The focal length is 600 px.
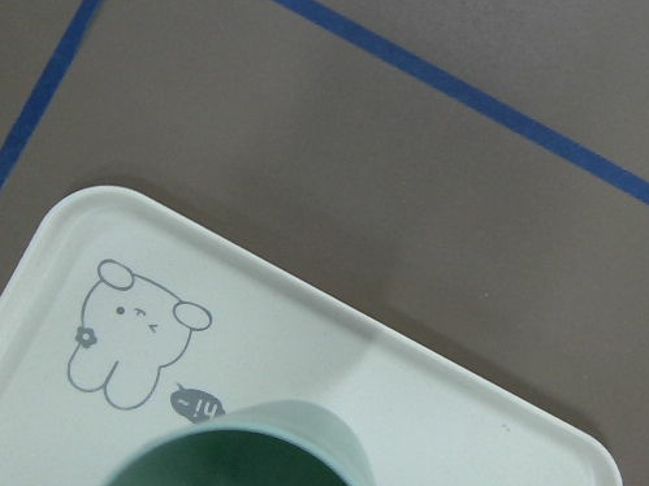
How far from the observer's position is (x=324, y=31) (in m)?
0.288

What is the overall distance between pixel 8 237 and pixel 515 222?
245mm

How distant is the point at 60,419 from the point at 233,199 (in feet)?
0.436

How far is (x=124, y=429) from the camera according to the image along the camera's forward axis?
11.45 inches

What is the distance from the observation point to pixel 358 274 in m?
0.294

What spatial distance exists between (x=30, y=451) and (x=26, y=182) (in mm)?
128

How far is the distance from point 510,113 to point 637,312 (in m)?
0.118

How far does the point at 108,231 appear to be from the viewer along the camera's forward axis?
285 mm

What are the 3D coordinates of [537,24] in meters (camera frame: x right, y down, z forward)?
(0.105, -0.108, 0.291)

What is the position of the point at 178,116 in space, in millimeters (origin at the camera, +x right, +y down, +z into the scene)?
(-70, -61, 288)

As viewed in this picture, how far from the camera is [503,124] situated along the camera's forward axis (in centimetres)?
29.2

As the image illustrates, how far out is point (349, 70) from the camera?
0.289m

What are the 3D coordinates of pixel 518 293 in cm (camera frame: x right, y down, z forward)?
(9.6, 2.5, 29.7)

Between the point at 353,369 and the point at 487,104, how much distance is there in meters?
0.145

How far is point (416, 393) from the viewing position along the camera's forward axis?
29.4cm

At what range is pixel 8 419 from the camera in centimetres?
28.8

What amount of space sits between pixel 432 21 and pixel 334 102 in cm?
6.2

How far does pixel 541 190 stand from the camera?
0.295 m
